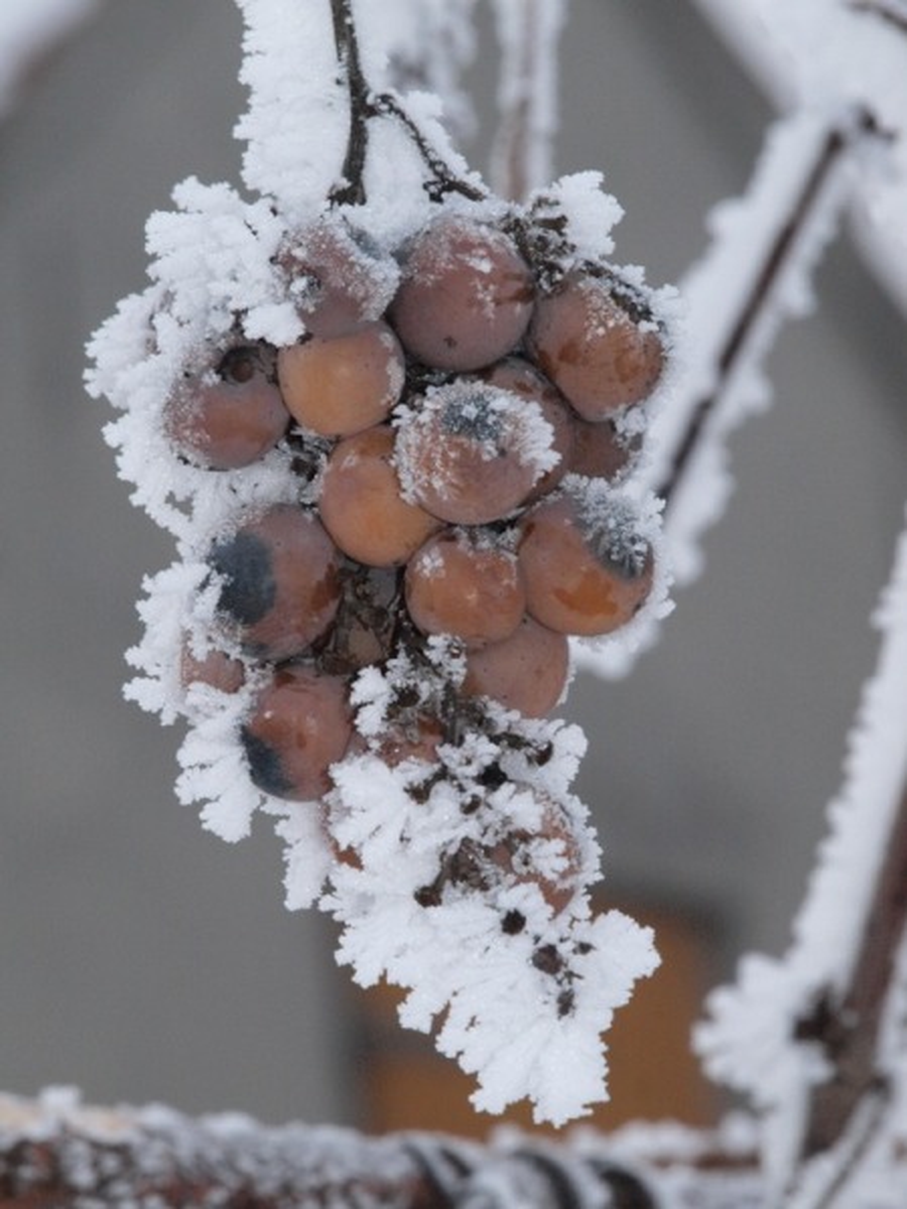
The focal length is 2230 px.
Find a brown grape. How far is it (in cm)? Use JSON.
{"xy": [462, 295], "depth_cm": 21.8}
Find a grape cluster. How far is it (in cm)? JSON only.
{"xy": [422, 502], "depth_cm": 22.0}
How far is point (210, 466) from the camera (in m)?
0.224
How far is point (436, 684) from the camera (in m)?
0.220
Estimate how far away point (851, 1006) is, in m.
0.328
